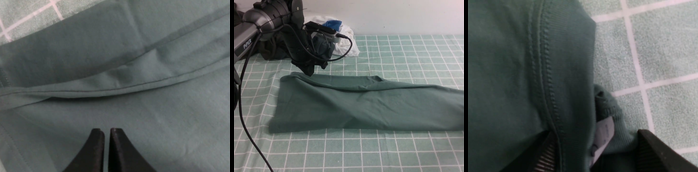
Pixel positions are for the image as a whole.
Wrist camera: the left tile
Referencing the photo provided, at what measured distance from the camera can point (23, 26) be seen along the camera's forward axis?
7.25 inches

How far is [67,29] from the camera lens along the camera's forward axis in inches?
7.09

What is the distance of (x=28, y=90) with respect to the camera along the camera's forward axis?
0.192m

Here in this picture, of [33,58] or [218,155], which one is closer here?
[33,58]

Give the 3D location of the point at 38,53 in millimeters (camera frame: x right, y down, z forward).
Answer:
(-64, -28, 183)

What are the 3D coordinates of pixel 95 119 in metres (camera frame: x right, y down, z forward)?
(-0.018, 0.030, 0.198)

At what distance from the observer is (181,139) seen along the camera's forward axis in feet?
0.667

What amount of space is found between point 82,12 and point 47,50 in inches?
1.66

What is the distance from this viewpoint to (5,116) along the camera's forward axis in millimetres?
195

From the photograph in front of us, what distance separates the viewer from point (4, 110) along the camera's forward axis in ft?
0.638

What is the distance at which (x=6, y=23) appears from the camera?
0.183 meters

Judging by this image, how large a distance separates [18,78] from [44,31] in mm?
47

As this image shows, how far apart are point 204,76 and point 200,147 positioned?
0.211 ft

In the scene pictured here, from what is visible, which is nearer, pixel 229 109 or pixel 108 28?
pixel 108 28

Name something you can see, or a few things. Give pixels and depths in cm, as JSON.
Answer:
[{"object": "sleeve", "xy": [61, 51], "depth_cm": 18.1}]

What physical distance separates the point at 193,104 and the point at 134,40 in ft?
0.254

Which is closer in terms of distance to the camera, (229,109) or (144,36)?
(144,36)

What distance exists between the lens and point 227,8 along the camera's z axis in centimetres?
18.7
